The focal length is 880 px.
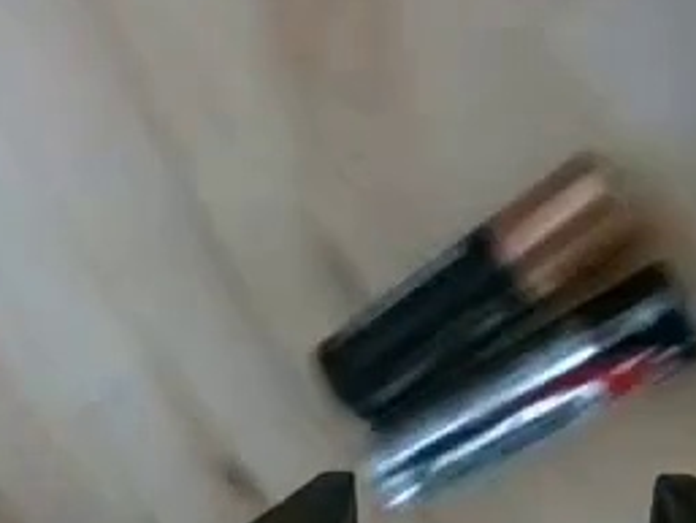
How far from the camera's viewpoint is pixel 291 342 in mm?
137

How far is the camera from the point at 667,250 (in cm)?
11.5

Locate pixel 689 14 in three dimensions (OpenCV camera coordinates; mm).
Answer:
(44, -32, 113)

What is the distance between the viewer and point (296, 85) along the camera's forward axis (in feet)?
0.441

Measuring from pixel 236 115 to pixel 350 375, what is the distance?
0.045 meters

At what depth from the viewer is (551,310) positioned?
11.1 cm

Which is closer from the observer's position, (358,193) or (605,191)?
(605,191)

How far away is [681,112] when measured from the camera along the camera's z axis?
0.114m

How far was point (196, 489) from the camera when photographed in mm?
144

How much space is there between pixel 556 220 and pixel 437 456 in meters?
0.036

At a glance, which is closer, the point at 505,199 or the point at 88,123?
the point at 505,199

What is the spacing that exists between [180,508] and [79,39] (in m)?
0.078

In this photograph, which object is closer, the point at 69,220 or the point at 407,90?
the point at 407,90

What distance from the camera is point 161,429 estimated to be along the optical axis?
14.6 centimetres

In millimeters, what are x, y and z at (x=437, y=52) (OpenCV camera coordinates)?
(13, -29, 126)

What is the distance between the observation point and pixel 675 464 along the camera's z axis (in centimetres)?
11.5

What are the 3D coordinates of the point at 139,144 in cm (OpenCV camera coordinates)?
(-3.3, -1.8, 14.5)

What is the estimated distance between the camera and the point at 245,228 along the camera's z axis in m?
0.139

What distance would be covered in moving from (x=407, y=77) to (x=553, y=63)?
0.021 meters

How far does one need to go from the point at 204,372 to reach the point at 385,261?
0.118 ft
